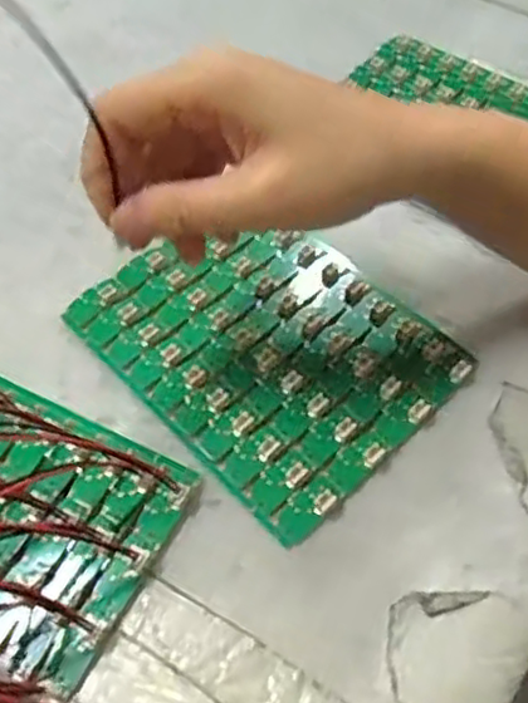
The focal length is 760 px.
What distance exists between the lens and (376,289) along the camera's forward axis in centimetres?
38.2

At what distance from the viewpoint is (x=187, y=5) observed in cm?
52.6

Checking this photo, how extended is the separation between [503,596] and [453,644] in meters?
0.028

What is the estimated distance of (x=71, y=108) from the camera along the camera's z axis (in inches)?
18.32

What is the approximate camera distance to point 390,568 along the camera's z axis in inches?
12.15

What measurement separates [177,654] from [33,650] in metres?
0.054

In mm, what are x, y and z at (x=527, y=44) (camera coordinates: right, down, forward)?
(176, -206, 487)

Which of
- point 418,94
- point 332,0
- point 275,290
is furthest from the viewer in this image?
point 332,0

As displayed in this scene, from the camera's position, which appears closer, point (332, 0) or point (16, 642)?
point (16, 642)

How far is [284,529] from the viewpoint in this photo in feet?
1.046

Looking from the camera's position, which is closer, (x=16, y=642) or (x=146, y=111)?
(x=146, y=111)

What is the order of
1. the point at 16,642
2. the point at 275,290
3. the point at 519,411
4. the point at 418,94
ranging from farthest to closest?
the point at 418,94 → the point at 275,290 → the point at 519,411 → the point at 16,642

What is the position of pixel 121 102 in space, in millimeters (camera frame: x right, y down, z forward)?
(-50, -87, 262)

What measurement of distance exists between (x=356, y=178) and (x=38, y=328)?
0.618 feet

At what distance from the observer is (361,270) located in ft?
1.262

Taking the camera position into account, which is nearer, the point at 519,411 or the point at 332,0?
the point at 519,411

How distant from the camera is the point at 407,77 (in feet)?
1.526

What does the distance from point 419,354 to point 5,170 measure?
264mm

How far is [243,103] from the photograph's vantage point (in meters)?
0.260

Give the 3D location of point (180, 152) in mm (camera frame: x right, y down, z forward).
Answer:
(-35, -85, 318)

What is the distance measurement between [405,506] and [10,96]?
35.0cm

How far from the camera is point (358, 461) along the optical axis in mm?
333

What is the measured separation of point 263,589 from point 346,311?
0.137 m
